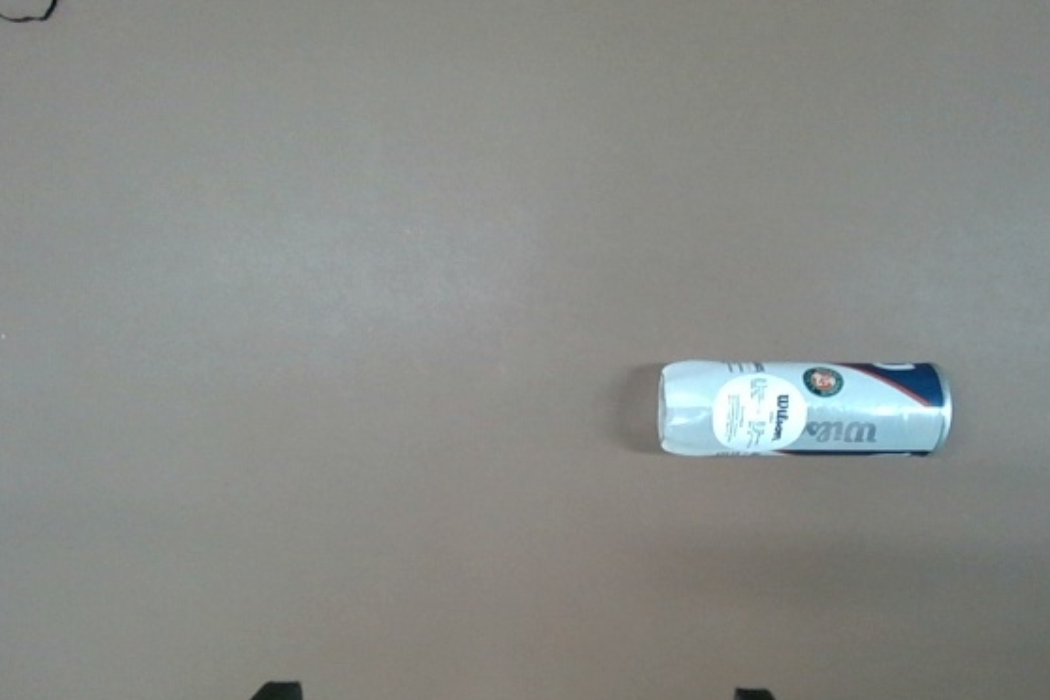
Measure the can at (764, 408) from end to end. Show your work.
Real size ≈ 21.6 cm
Edges: (659, 408), (951, 408)
Size in the image = 951 - 659 = 292 px
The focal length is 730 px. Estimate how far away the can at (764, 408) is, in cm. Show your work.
Depth = focal length × real size / size in the image = 730 × 21.6 / 292 = 54.0 cm
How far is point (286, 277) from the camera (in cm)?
61.6
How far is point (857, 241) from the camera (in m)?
0.595
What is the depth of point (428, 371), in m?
0.622
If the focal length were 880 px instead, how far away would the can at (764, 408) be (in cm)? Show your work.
Depth = focal length × real size / size in the image = 880 × 21.6 / 292 = 65.1 cm
